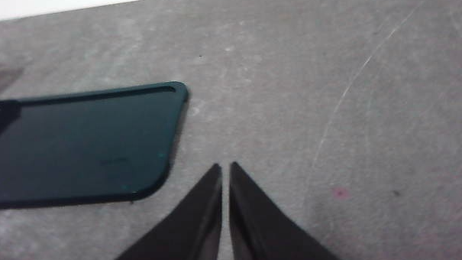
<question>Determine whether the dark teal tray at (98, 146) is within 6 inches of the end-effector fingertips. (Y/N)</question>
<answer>N</answer>
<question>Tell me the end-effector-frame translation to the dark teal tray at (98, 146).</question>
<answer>left: 4.8 inches / down: 3.8 inches / forward: 7.3 inches</answer>
